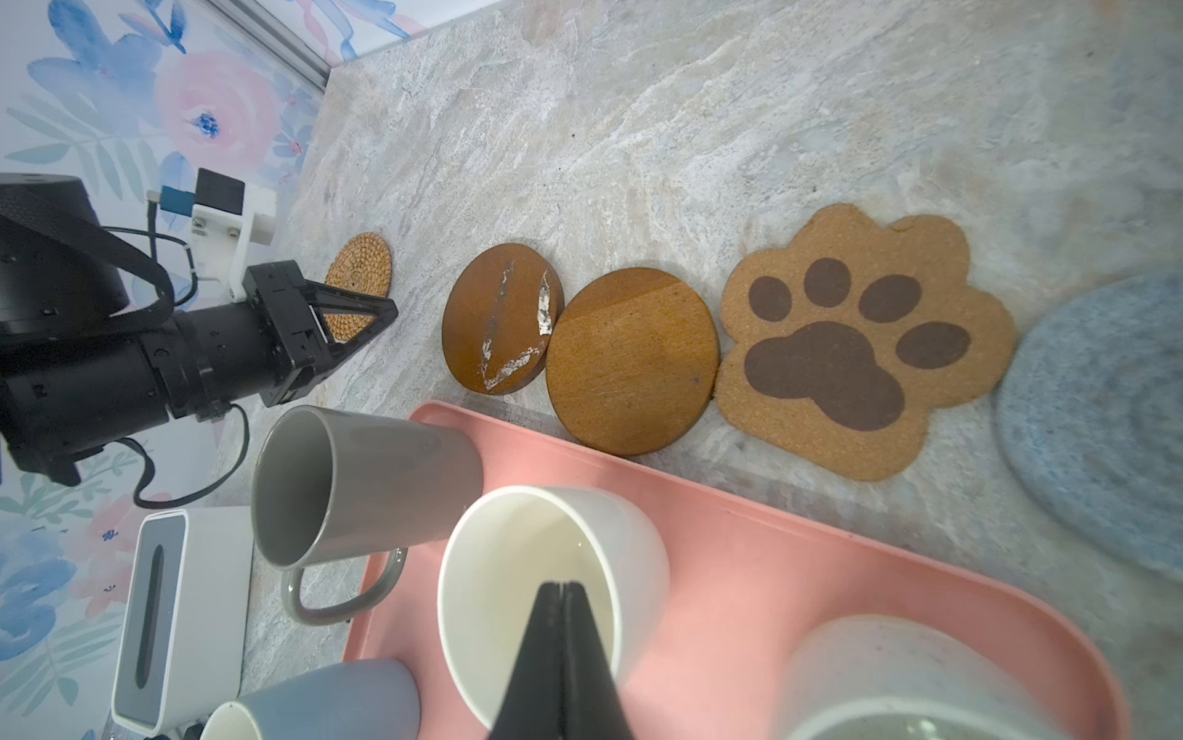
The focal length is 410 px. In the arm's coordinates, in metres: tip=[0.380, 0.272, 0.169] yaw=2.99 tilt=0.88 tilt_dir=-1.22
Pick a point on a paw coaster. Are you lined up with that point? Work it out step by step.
Paw coaster: at (851, 346)
Going straight down, the gripper lands at: (698, 542)
Error right in the picture ≈ 0.081 m
Error up in the picture ≈ 0.086 m
Picture right, in the arm's axes = (cos(yaw), sin(yaw)) = (cos(2.99), sin(2.99)) = (-0.989, 0.151)
Picture up, in the arm's axes = (-sin(yaw), cos(yaw)) = (-0.151, -0.989)
Move = error right × picture right + error up × picture up = 0.081 × (-0.989, 0.151) + 0.086 × (-0.151, -0.989) = (-0.093, -0.073) m
New position = tip + move = (0.380, 0.272) + (-0.093, -0.073) = (0.287, 0.199) m
Length of the move = √((-0.093)² + (-0.073)²) = 0.118 m
Lined up (within 0.02 m)? 0.118 ≥ 0.02, so no
